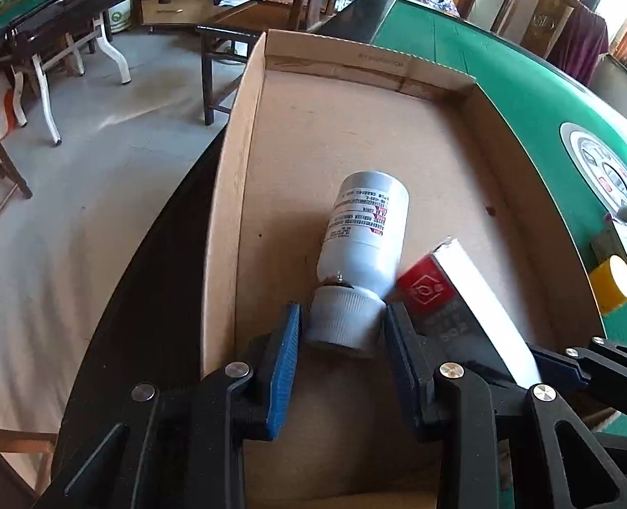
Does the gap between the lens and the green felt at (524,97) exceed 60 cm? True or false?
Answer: False.
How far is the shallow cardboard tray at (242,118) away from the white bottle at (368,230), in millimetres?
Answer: Estimated: 99 mm.
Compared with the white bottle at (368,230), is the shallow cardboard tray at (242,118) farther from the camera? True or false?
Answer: True.
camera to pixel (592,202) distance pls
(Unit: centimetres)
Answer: I'd estimate 24.3 cm.
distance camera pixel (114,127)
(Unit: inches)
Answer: Depth: 48.8 in.
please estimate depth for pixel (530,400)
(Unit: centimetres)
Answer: Somewhere near 6.2 cm.
